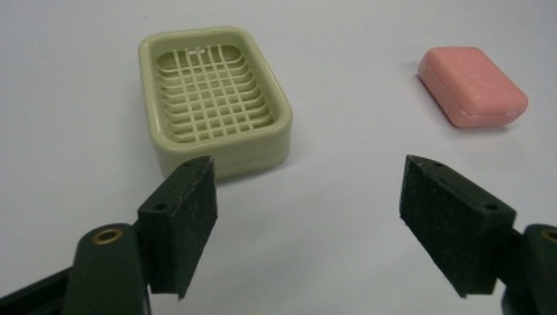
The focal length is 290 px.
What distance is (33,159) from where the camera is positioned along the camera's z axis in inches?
6.95

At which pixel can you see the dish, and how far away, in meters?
[214, 99], 0.198 meters

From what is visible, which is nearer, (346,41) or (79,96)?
(79,96)

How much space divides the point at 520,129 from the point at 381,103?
4.57 inches

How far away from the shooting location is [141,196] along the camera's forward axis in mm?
168

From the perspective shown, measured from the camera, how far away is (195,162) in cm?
9.4

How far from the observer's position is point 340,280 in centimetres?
14.8

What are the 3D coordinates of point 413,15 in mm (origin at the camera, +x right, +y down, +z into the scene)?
(161, -171, 339)

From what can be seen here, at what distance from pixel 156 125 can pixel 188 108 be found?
0.04 metres

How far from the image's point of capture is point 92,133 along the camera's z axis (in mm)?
192

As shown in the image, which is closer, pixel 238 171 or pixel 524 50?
pixel 238 171

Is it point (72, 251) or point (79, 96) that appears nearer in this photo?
point (72, 251)

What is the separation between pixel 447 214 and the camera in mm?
78

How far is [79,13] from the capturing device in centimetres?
27.8

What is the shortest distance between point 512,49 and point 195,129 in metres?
0.35

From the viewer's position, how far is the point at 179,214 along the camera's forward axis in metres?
0.07

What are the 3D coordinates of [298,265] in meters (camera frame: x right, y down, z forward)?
(0.011, 0.057, 0.151)

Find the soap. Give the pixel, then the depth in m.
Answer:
[472,84], 0.217 m

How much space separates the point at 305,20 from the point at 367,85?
4.53 inches
